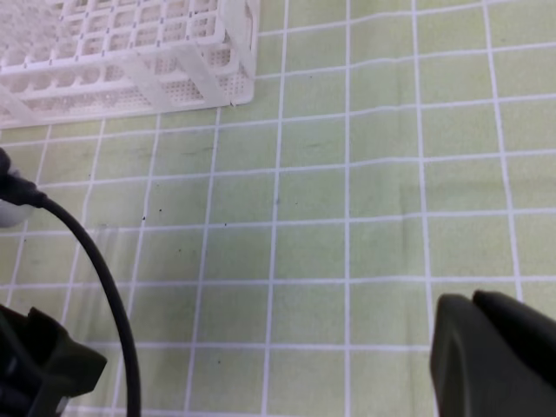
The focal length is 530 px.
Operator: Quick one: the spot at pixel (302, 28) nearer the lens than the spot at pixel (340, 324)?
a: Yes
b: No
Robot: b
Operator: I need the actual distance from the spot at pixel (221, 171) to the spot at pixel (70, 154), not the on-screen one.
a: 22.7 cm
b: 12.7 cm
Robot: b
Operator: Of the two, the spot at pixel (370, 211) and the spot at pixel (70, 154), which one is farther back?
a: the spot at pixel (70, 154)
b: the spot at pixel (370, 211)
Robot: a
Operator: closer to camera: the spot at pixel (506, 267) or the spot at pixel (354, 33)?
a: the spot at pixel (354, 33)
b: the spot at pixel (506, 267)
Robot: b
